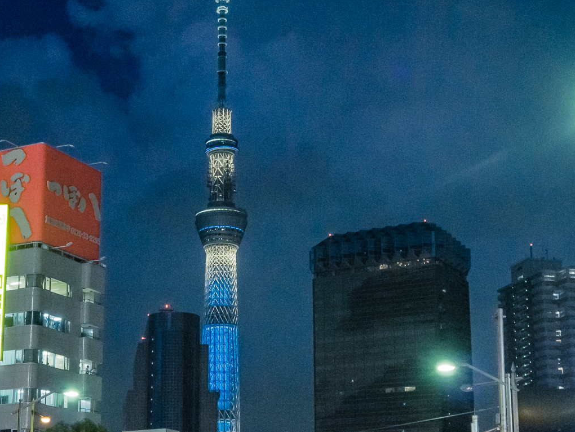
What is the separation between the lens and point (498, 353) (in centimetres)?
3893

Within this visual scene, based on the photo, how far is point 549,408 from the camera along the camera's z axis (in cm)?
7770

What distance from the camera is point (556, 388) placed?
8114cm

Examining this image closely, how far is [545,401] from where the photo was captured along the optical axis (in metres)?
78.8

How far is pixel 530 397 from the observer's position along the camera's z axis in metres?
81.1

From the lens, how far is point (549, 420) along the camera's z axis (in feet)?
260
